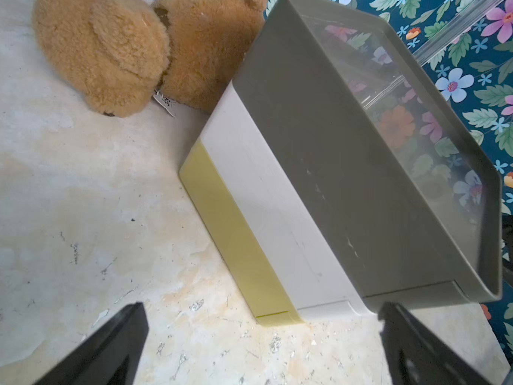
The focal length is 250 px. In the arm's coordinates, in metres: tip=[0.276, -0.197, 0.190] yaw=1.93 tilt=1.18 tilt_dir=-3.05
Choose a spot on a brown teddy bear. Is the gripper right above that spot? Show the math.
Brown teddy bear: at (123, 47)
Spot straight below the gripper: (155, 347)
Offset right in the image ≈ -0.100 m
Offset up in the image ≈ 0.194 m
Image right, in the arm's axes = (cos(yaw), sin(yaw)) = (cos(1.93), sin(1.93)) = (-0.352, 0.936)
Image up, in the arm's axes = (-sin(yaw), cos(yaw)) = (-0.936, -0.352)
Move = offset right × image right + offset up × image up = -0.100 × (-0.352, 0.936) + 0.194 × (-0.936, -0.352) = (-0.146, -0.162) m
Goal = tip + move = (0.276, -0.197) + (-0.146, -0.162) = (0.130, -0.359) m
Length of the move = √((-0.146)² + (-0.162)²) = 0.218 m
Lined up (within 0.02 m)? 0.218 ≥ 0.02, so no
